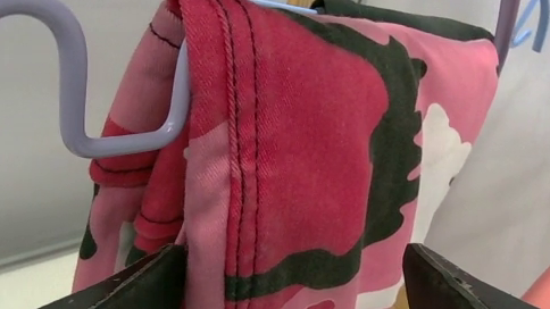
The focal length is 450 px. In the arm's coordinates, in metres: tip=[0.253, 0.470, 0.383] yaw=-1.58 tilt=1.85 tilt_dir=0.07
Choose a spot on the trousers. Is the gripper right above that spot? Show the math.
Trousers: pixel (316, 144)
Spot straight below the gripper: (293, 255)
Offset right in the image ≈ -0.002 m
Offset up in the image ≈ 0.018 m
Image right, in the arm's axes = (cos(yaw), sin(yaw)) = (cos(-1.58), sin(-1.58)) = (-0.009, -1.000)
Image up, in the arm's axes = (-sin(yaw), cos(yaw)) = (1.000, -0.009)
Move = offset right × image right + offset up × image up = -0.002 × (-0.009, -1.000) + 0.018 × (1.000, -0.009) = (0.018, 0.002) m
Target = tip + move = (0.253, 0.470) + (0.018, 0.002) = (0.271, 0.472) m
Distance to move = √(0.018² + 0.002²) = 0.018 m
Lined up (within 0.02 m)? 0.018 < 0.02, so yes
